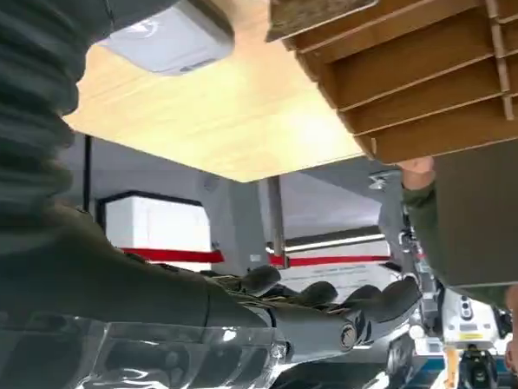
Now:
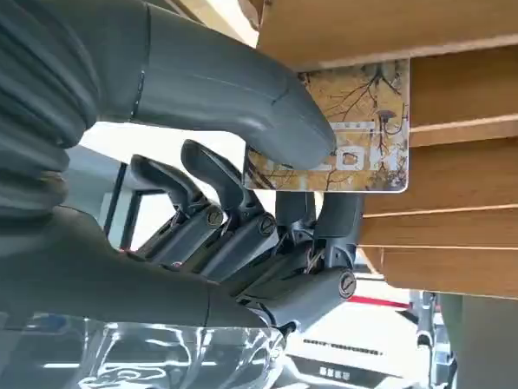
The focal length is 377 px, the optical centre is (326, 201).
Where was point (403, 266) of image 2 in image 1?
[391, 144]
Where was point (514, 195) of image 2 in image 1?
[458, 58]
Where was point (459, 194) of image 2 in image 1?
[420, 69]
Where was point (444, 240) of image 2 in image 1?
[416, 111]
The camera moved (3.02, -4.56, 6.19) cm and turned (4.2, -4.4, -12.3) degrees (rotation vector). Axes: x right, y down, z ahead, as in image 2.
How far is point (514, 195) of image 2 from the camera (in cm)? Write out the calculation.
Match in image 1: (458, 58)
Lens distortion: small
Without the rotation = (458, 58) rotated by (-4.2, 4.4, 12.3) degrees = (513, 119)
Disparity in y = 119 - 195 = -76 px
Pixels from centre = 119 - 201 = -82 px
Depth = (focal length * move down - pixels from centre * move ahead) / disparity = (377 * (-4.56) - (-82) * 6.19) / (-76) = (-1719.12 - (-507.58)) / (-76) = -1211.54 / (-76) = 15.9 cm
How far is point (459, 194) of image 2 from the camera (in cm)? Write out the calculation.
Match in image 1: (420, 69)
Lens distortion: small
Without the rotation = (420, 69) rotated by (-4.2, 4.4, 12.3) degrees = (472, 122)
Disparity in y = 122 - 194 = -72 px
Pixels from centre = 122 - 201 = -79 px
Depth = (focal length * move down - pixels from centre * move ahead) / disparity = (377 * (-4.56) - (-79) * 6.19) / (-72) = (-1719.12 - (-489.01)) / (-72) = -1230.11 / (-72) = 17.1 cm
